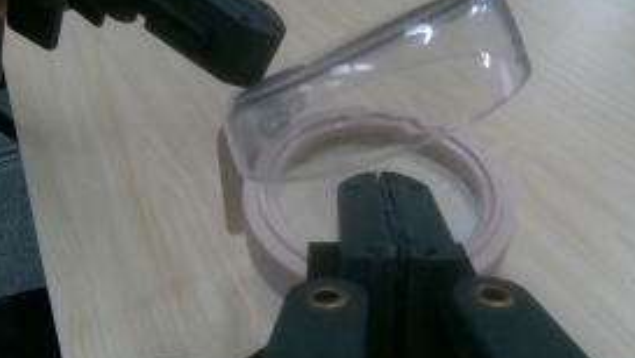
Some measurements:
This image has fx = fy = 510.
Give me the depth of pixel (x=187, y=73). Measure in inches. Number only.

14.6

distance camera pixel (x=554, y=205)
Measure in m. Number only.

0.274

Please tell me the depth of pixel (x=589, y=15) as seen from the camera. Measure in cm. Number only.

45.8

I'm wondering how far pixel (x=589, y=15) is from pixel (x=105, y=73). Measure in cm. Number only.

42.1

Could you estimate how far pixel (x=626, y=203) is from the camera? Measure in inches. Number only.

10.9

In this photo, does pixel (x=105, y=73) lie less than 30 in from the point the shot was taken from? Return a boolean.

true

